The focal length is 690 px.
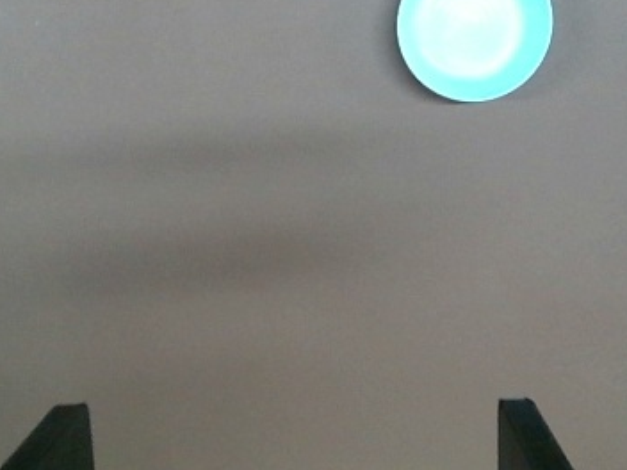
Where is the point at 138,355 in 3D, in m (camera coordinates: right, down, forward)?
(-0.165, 0.112, 0.672)

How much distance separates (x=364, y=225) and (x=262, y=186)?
9.7 centimetres

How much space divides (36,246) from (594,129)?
0.51 meters

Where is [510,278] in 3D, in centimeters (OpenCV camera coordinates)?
(17.6, 3.8, 61.8)

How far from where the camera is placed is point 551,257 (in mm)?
609

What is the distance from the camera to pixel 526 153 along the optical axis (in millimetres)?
585

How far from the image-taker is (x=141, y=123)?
607mm

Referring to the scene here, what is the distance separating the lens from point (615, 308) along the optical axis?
617 millimetres

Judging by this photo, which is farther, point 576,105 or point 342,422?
point 342,422

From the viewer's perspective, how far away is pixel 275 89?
0.59 metres

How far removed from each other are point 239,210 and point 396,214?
140 mm

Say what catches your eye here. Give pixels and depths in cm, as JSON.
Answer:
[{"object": "blue bowl", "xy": [474, 25], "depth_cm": 55.4}]

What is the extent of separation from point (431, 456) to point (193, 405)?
0.762 ft

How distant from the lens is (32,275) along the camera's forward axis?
659 millimetres

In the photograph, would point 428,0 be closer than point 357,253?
Yes

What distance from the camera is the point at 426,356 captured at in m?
0.65

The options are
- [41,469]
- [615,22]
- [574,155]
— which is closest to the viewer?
[41,469]

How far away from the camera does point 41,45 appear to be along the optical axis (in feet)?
1.95
